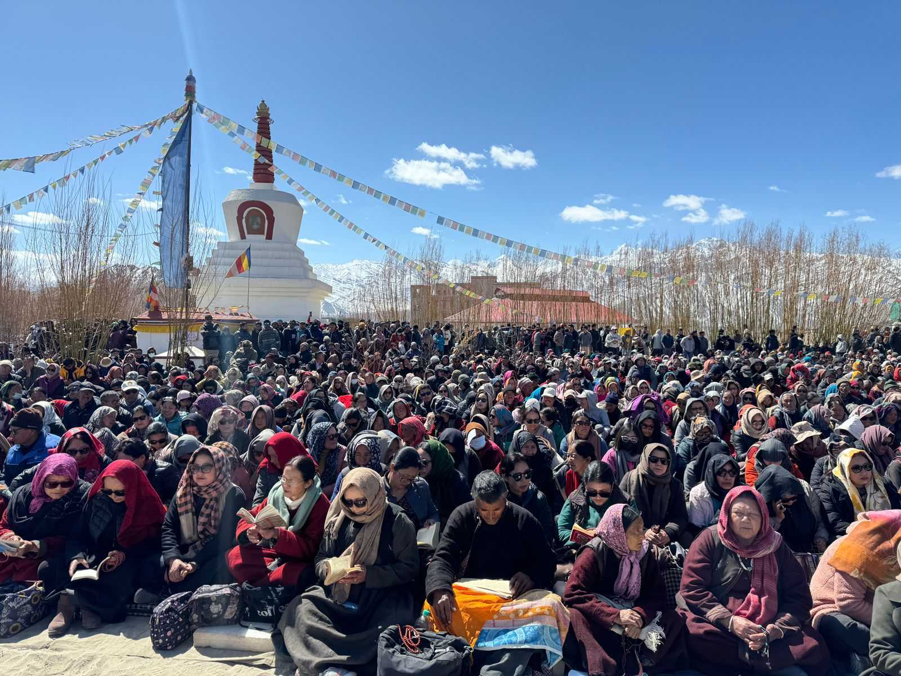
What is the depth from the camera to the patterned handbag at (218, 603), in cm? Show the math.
Edge pixels: (188, 605), (242, 605)
Actual span across the line of sight ≈ 33.6 cm
Apparent span = 242 - 188 = 54 px
Focal length ≈ 570 px
Distance = focal length · actual span / apparent span = 570 · 33.6 / 54 = 354.7 cm
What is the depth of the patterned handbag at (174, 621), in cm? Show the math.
Edge pixels: (172, 594), (172, 650)
Actual span across the line of sight ≈ 34.1 cm
Apparent span = 650 - 594 = 56 px
Distance = focal length · actual span / apparent span = 570 · 34.1 / 56 = 347.1 cm
